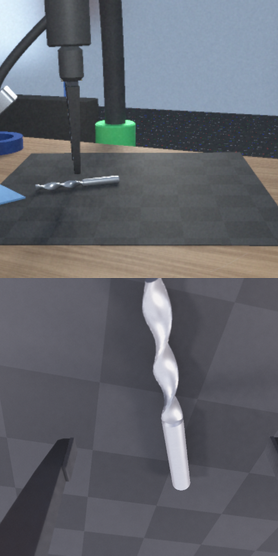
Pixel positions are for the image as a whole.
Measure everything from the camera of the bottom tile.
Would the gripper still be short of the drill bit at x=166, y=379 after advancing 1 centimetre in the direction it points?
yes

